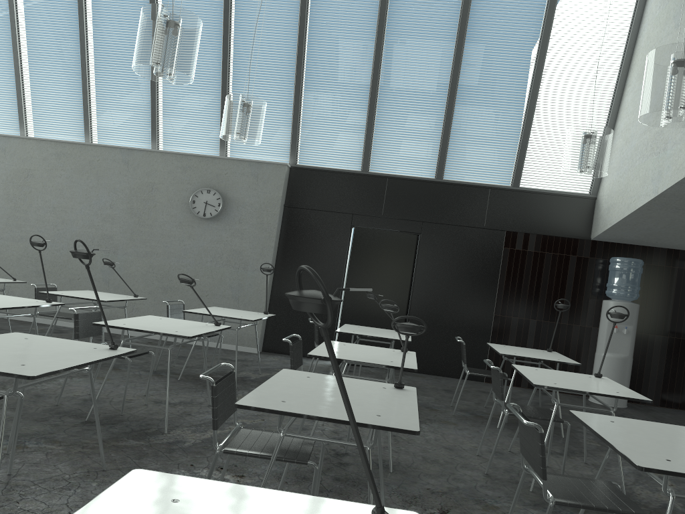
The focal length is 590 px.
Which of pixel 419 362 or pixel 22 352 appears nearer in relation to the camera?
pixel 22 352

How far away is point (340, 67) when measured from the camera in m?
7.66

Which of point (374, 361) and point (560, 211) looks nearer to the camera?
point (374, 361)

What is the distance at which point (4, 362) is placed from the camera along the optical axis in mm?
2455

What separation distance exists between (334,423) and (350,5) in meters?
5.25

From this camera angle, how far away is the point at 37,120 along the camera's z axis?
27.8ft

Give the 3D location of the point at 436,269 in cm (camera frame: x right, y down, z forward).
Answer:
(123, 16, 778)

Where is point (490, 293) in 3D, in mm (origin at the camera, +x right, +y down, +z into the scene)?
(1922, 473, 7695)

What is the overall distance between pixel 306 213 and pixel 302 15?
8.27ft

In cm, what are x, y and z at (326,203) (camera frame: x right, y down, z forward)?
(-22, -71, 797)

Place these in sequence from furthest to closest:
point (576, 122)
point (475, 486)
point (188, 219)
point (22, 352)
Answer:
point (188, 219) → point (576, 122) → point (475, 486) → point (22, 352)

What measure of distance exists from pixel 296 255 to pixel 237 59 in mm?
2694

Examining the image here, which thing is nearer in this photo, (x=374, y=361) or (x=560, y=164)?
(x=374, y=361)

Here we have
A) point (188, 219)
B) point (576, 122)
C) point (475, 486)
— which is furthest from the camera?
point (188, 219)

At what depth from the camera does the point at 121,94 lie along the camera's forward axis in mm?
8155

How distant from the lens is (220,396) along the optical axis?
2.54 m

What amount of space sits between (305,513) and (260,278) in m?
6.57

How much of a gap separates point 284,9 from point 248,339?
4.28 metres

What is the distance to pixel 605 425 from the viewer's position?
8.78 feet

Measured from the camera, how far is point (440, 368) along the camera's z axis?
7.74m

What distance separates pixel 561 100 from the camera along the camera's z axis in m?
7.34

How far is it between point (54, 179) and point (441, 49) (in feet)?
18.0

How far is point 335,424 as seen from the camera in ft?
15.3
